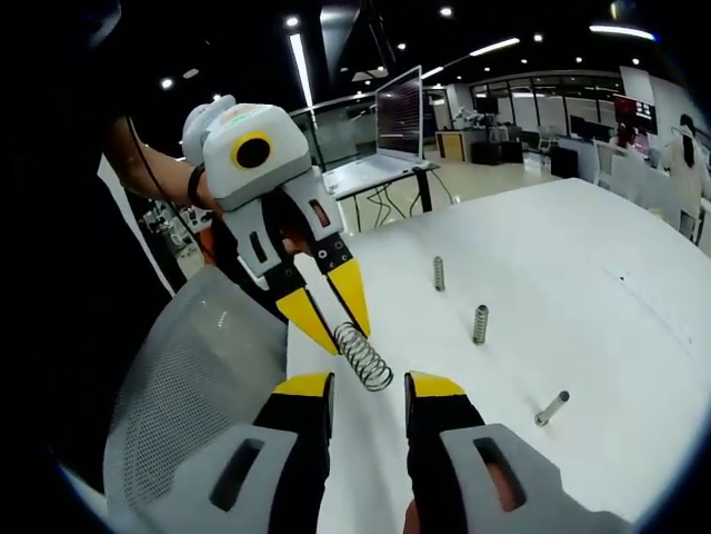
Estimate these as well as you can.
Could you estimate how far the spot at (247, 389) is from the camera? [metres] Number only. 0.26
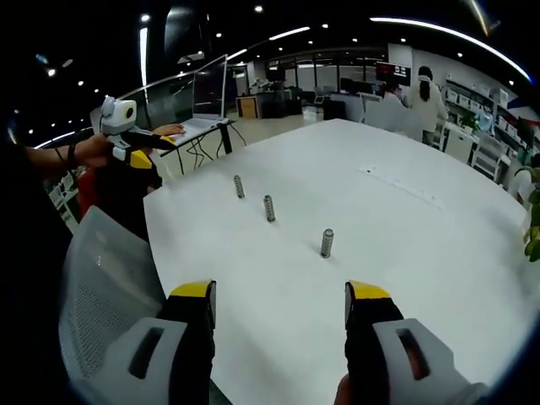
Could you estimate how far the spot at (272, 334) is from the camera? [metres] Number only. 0.19
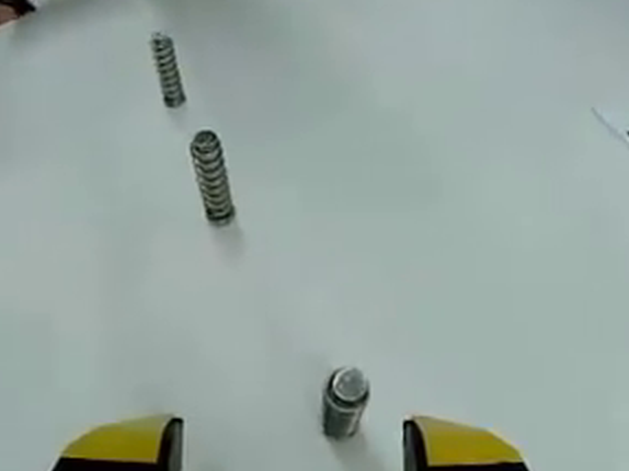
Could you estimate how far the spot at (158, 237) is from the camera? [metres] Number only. 0.25
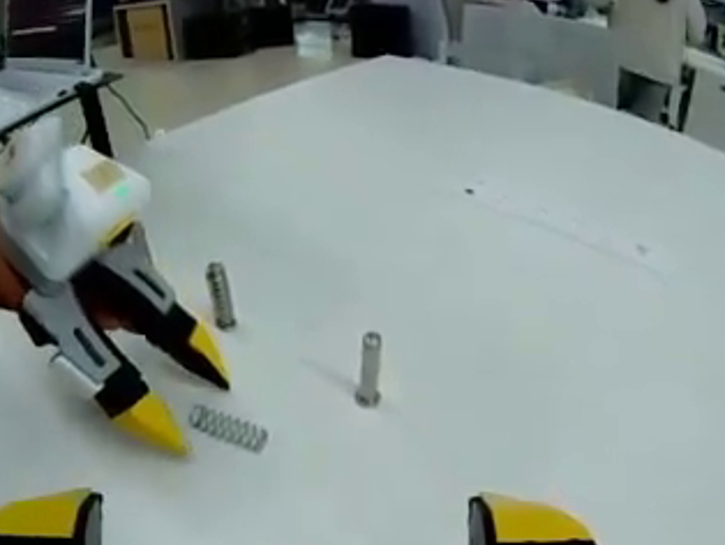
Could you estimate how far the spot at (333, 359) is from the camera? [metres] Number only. 0.36
